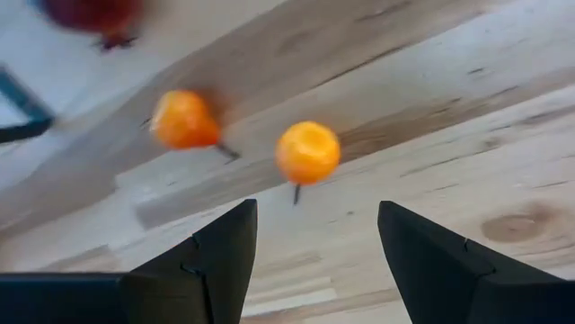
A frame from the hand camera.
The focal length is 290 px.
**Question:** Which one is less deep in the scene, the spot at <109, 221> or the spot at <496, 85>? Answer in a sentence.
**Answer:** Of the spot at <109, 221> and the spot at <496, 85>, the camera is closer to the spot at <496, 85>.

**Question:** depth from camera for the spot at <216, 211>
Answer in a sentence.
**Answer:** Looking through the camera, the spot at <216, 211> is about 192 millimeters away.

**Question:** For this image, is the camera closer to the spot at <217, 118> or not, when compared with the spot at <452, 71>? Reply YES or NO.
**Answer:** NO.

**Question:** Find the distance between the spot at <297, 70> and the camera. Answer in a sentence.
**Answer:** The estimated depth of the spot at <297, 70> from the camera is 152 millimeters.

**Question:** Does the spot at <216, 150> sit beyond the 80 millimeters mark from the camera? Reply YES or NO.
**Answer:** YES.

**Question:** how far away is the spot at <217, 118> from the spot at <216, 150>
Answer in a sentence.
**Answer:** In the real scene, the spot at <216, 150> and the spot at <217, 118> are separated by 20 millimeters, point to point.

